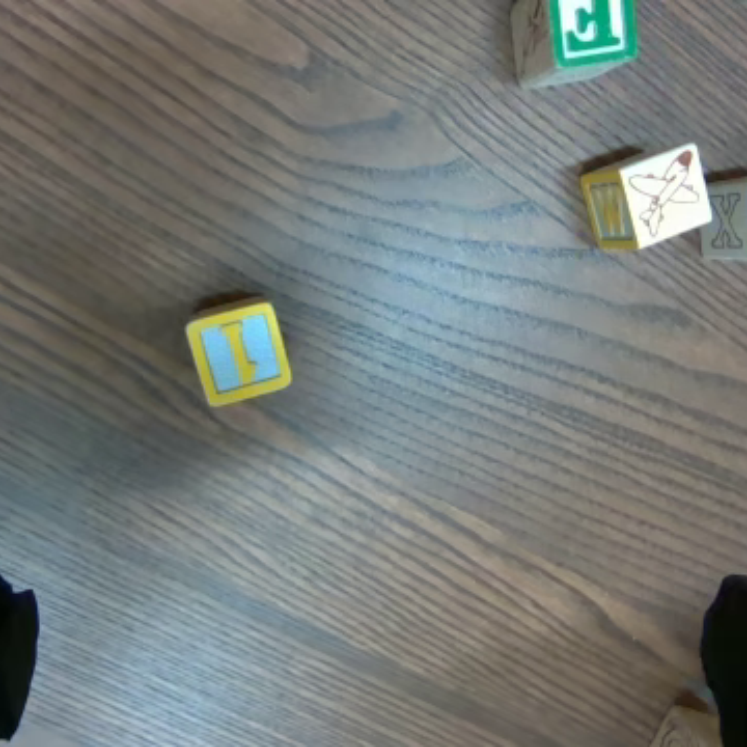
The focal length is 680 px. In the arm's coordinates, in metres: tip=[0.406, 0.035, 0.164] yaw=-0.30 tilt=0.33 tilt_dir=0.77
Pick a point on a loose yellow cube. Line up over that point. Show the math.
Loose yellow cube: pixel (241, 351)
Going straight down, the gripper lands at: (272, 390)
Error right in the picture ≈ -0.011 m
Error up in the picture ≈ 0.020 m
Picture right, in the arm's axes = (cos(yaw), sin(yaw)) = (cos(-0.30), sin(-0.30)) = (0.955, -0.296)
Picture up, in the arm's axes = (-sin(yaw), cos(yaw)) = (0.296, 0.955)
Move = error right × picture right + error up × picture up = -0.011 × (0.955, -0.296) + 0.020 × (0.296, 0.955) = (-0.005, 0.022) m
Goal = tip + move = (0.406, 0.035) + (-0.005, 0.022) = (0.401, 0.057) m
Length of the move = √((-0.005)² + 0.022²) = 0.023 m
Lined up to begin with (within 0.02 m)? 0.023 ≥ 0.02, so no
